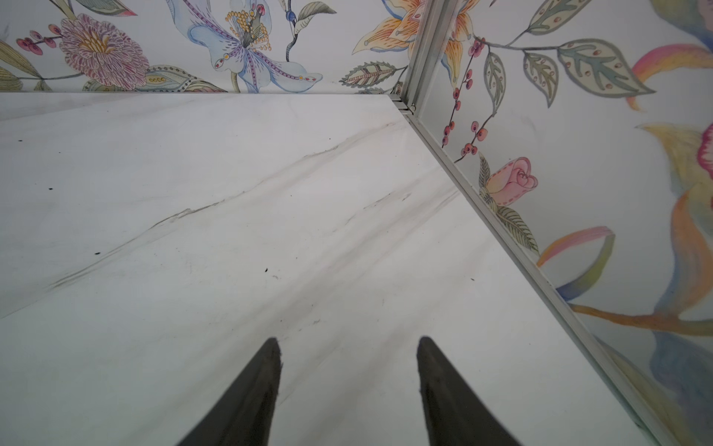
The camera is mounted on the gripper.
Is the spot at pixel (110,423) set back farther from the camera than the spot at pixel (543,215)? True or false?
false
Is the spot at pixel (207,259) set back farther from the camera than the spot at pixel (578,22)? True or false?
false
Find the distance between the spot at pixel (127,322) and the camera. Give it in cm. A rough figure will do. Reply in plain English.
Approximately 16 cm.
How much distance lies between the spot at pixel (543,215) and the spot at pixel (304,248), point to point in cm? A rough figure will do. Reply in plain English.
approx 28 cm
Quick one: depth of the spot at pixel (304,248) in cm? A rough figure will do. Reply in plain English.
22 cm.
